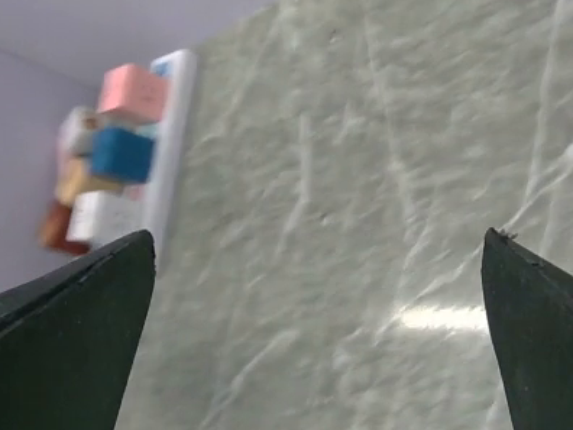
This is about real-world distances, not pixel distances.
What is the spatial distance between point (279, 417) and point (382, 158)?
25.3cm

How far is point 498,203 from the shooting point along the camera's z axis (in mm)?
414

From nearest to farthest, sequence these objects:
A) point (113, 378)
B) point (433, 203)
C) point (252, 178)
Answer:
point (113, 378), point (433, 203), point (252, 178)

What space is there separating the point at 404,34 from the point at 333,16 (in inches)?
4.23

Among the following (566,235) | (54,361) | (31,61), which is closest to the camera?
(54,361)

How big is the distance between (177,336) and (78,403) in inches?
22.66

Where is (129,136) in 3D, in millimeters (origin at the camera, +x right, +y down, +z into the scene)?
(-198, -100, 735)

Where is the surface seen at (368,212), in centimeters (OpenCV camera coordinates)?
(7.3, -0.3, 50.5)

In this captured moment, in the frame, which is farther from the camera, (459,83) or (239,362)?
(239,362)

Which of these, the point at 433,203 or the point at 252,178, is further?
the point at 252,178

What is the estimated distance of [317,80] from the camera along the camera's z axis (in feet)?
1.946

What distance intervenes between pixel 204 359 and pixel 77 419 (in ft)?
1.739

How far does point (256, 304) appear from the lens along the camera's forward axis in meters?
0.587

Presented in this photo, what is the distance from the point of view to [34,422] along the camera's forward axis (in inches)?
3.92

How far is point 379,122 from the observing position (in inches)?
20.32

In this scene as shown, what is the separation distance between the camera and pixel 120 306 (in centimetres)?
13.3

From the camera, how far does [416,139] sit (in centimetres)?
48.2

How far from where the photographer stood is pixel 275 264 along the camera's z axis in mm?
579

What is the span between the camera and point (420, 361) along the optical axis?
43.7 centimetres

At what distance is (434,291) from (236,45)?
1.417ft

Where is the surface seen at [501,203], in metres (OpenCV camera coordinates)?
(0.160, -0.009, 0.412)

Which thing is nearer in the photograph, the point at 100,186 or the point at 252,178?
the point at 252,178

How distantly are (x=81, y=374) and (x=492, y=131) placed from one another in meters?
0.385
